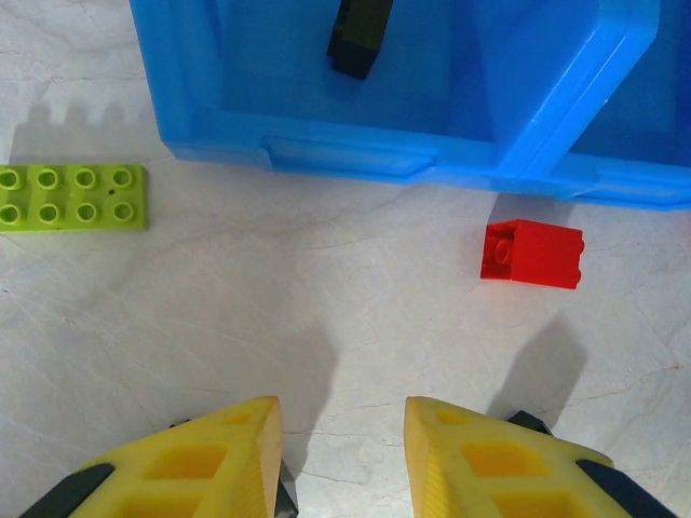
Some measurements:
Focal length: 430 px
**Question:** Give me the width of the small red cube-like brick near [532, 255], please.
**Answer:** approx. 3.2 centimeters

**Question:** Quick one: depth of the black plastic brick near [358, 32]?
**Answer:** approx. 20.0 centimeters

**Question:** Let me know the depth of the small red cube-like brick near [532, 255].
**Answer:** approx. 21.5 centimeters

